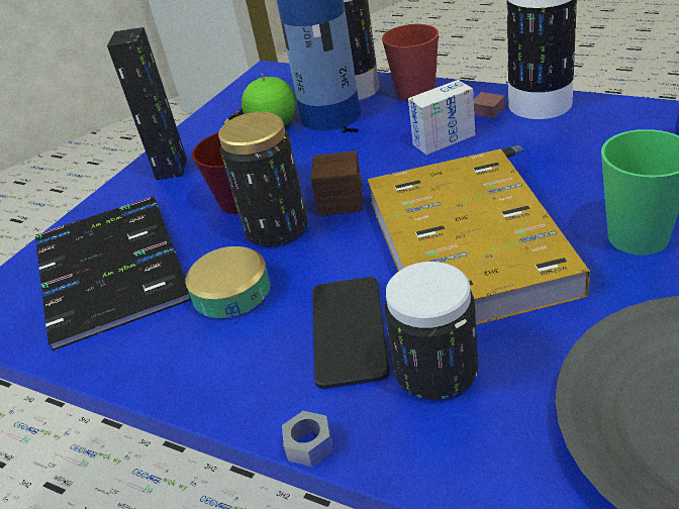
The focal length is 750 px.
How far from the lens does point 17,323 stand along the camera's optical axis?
0.832m

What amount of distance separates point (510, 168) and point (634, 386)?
1.057ft

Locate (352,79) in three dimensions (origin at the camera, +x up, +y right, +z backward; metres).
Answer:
(0.246, 0.018, -1.048)

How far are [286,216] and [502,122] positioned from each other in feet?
1.174

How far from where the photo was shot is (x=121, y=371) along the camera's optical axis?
2.453ft

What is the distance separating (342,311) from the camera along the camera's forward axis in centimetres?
75.3

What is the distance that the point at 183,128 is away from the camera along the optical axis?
1.141 m

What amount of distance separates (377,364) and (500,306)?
0.133m

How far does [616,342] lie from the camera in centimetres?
65.3

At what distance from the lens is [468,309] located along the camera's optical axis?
2.012ft

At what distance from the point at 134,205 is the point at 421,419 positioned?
1.671ft

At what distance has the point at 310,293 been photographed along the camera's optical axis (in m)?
0.795

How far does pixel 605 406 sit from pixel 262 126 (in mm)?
448

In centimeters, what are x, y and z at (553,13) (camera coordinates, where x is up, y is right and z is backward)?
(30.0, 26.5, -91.6)

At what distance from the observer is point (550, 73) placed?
3.164 ft

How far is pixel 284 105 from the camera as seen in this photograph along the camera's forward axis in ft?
3.455

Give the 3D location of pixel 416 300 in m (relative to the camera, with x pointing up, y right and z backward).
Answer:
(-0.038, 0.063, -0.607)
